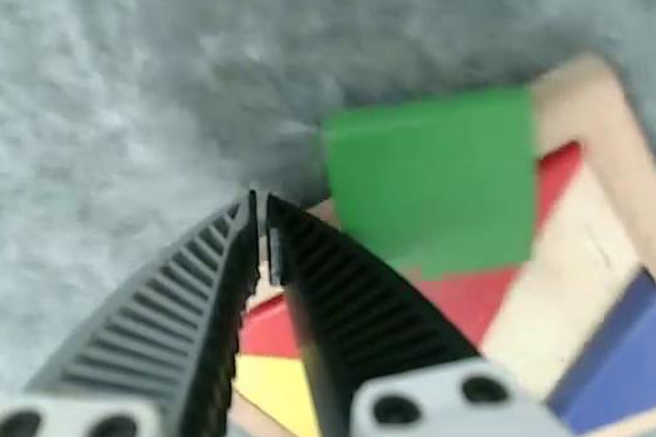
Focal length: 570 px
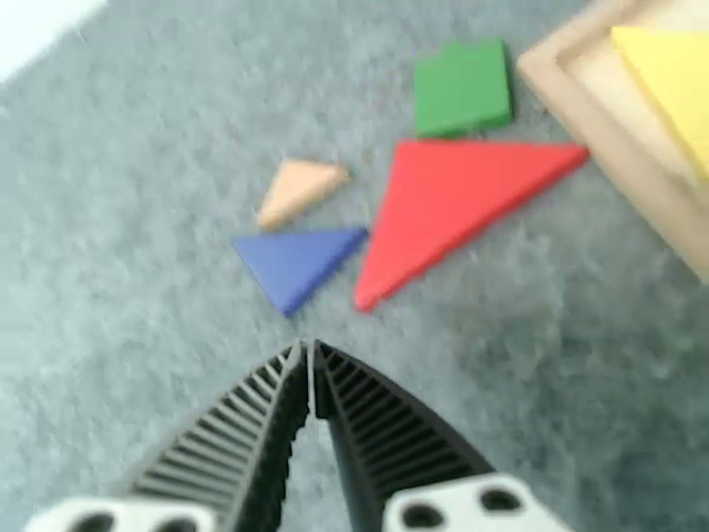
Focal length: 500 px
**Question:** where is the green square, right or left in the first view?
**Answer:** right

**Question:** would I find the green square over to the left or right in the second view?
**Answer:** right

